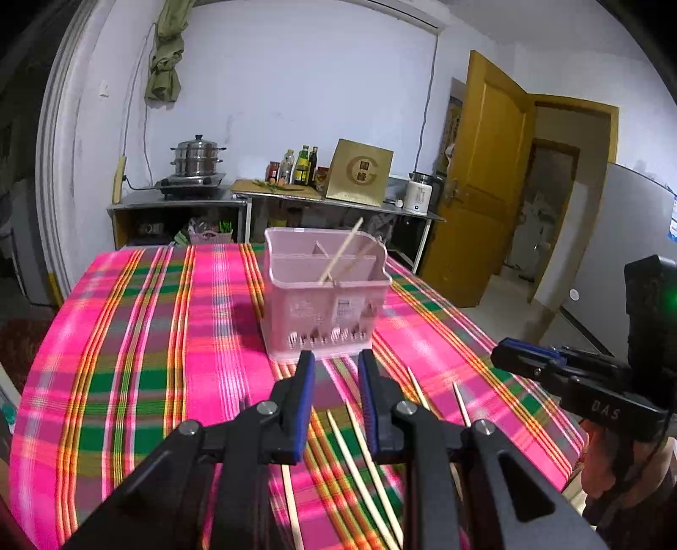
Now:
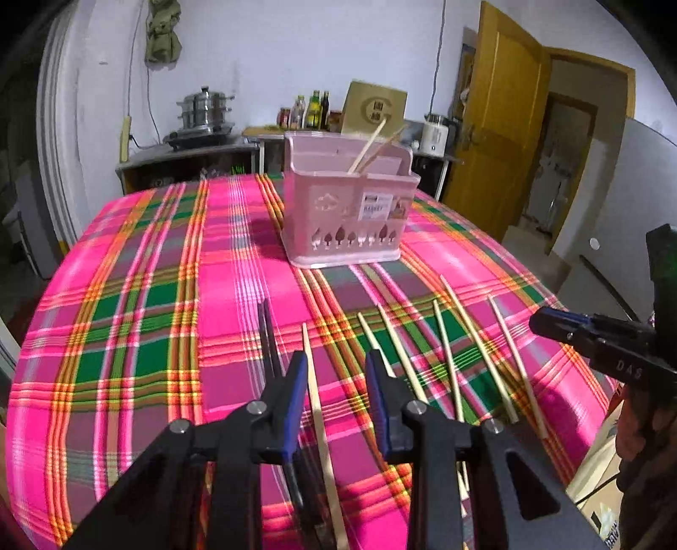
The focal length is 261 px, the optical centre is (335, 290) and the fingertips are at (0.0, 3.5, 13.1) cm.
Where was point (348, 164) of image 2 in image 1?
[323, 269]
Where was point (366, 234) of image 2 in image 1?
[339, 332]
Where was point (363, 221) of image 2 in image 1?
[336, 322]
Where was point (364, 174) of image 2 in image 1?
[337, 283]
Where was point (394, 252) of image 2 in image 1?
[366, 344]
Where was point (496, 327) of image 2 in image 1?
[458, 414]
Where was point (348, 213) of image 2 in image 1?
[322, 316]
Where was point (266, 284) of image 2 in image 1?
[246, 379]
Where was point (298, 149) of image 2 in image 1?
[278, 250]
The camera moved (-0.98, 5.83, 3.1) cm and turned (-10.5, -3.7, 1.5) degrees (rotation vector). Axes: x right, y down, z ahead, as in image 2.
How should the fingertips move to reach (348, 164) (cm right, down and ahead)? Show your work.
Same point in image 1: (323, 269)
Lens distortion: too large to triangulate
Depth by eye ≈ 27.7 cm
Right of the camera ≈ 1.6 cm
Down from the camera ≈ -14.6 cm
Offset = (right, down, depth) - fingertips = (1.6, -14.6, 27.7) - (0.0, 3.5, 13.1) = (1.6, -18.1, 14.6) cm
Between the fingers? no
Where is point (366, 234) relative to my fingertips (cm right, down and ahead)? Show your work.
Same point in image 1: (339, 332)
Lens distortion: small
With the camera's turn undone = (339, 332) rotated by (10.5, 3.7, -1.5) degrees = (356, 284)
Parallax in y = 284 - 234 = 50 px
Pixels from centre = 284 - 290 = -6 px
Depth = (focal length × move down - pixels from centre × move ahead) / parallax = (261 × 5.83 - (-6) × 3.1) / 50 = (1521.63 - (-18.6)) / 50 = 1540.23 / 50 = 30.8 cm
Right of the camera ≈ 3.8 cm
Down from the camera ≈ -6.8 cm
Offset = (right, down, depth) - fingertips = (3.8, -6.8, 30.8) - (0.0, 3.5, 13.1) = (3.8, -10.3, 17.7) cm
Between the fingers? no
